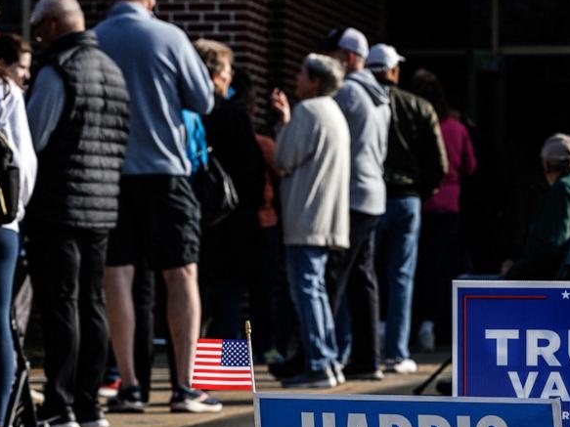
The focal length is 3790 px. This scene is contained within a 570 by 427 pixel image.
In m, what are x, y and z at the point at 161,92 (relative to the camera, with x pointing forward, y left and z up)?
(18.58, 0.60, 0.59)

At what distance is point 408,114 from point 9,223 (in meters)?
10.1

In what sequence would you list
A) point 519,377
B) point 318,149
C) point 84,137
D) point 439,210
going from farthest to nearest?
point 439,210 > point 318,149 > point 84,137 > point 519,377

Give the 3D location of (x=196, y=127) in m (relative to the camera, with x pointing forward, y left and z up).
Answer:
(20.03, 0.47, 0.45)

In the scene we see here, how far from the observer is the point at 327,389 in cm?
2156

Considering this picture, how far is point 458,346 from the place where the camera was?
11.2 m

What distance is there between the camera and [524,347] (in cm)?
1119

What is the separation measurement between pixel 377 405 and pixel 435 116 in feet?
51.7

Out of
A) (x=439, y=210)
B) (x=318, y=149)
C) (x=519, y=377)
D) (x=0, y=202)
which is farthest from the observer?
(x=439, y=210)

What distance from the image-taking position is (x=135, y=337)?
19.0 meters

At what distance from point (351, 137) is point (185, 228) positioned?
4.52 m

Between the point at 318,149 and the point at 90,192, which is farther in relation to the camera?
the point at 318,149

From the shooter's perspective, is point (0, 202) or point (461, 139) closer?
point (0, 202)

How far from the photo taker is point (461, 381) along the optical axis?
1114 cm

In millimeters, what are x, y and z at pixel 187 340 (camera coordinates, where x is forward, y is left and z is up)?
(18805, 485, -630)

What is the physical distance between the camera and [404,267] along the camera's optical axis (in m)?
24.2

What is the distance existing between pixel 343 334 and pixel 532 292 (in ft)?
43.8

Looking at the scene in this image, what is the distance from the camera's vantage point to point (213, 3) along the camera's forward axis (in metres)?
28.8

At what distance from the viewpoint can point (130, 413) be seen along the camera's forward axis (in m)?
19.0

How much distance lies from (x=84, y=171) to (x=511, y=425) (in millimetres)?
8354

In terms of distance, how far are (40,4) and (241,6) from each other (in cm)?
1145

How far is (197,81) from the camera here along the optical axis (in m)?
18.7

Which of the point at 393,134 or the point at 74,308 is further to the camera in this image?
the point at 393,134
